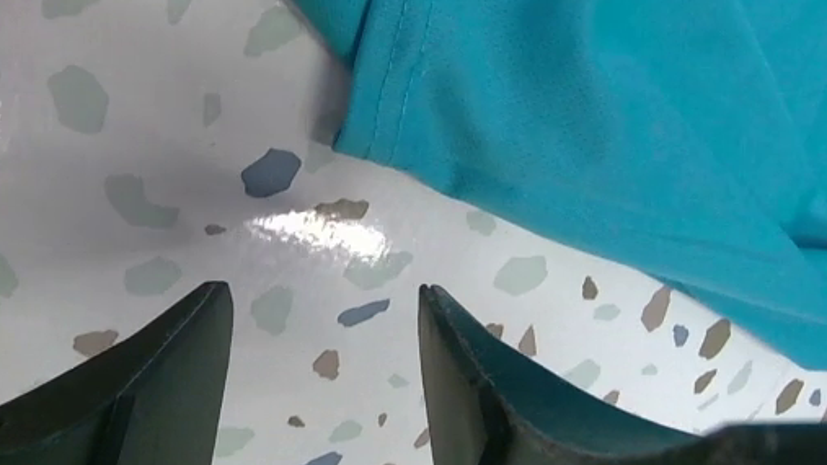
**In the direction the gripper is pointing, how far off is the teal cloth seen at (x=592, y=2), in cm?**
About 5.7cm

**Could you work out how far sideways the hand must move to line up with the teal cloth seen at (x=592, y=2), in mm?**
Right 66mm

